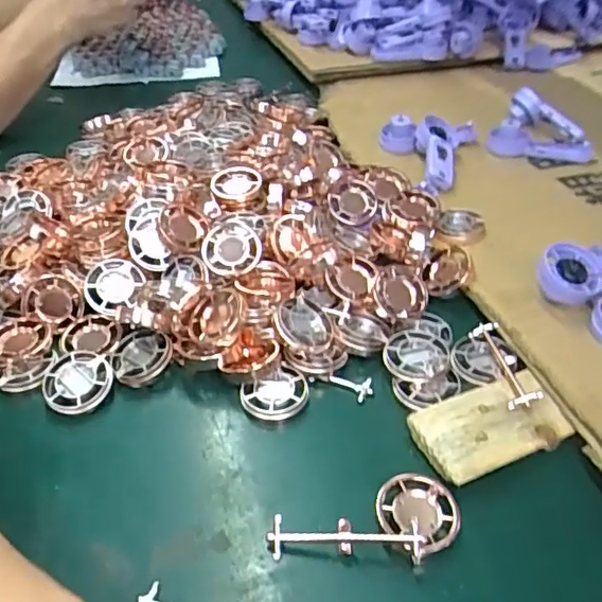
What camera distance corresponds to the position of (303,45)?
76.8cm

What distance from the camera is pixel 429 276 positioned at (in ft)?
1.42

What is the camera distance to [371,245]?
437 mm

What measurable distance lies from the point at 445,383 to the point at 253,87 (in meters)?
0.51

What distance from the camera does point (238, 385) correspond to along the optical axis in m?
0.36

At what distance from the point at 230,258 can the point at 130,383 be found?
0.11 m

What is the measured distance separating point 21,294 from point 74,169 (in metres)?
0.16

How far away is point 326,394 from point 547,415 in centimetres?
12.5

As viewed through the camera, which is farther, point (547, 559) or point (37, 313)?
point (37, 313)

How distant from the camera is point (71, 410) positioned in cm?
34.7

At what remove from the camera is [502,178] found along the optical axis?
0.55 meters

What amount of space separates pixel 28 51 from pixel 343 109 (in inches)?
13.26

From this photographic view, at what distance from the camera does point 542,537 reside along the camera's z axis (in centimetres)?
29.3

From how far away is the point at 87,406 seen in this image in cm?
34.8

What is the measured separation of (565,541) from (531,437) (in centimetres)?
5.3

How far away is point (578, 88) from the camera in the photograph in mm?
714

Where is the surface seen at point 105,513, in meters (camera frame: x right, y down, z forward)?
(-0.098, 0.107, 0.302)

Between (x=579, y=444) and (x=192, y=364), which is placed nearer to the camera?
(x=579, y=444)

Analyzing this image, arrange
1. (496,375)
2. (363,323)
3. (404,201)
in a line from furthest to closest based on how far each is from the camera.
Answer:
(404,201) → (363,323) → (496,375)

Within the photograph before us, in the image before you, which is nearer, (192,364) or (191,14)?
(192,364)

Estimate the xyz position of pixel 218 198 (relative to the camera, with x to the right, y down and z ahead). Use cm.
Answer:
(-6.3, -7.9, 46.3)

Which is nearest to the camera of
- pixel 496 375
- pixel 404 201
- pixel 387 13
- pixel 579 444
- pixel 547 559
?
pixel 547 559

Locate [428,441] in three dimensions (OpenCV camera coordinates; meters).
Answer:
(0.068, 0.075, 0.319)
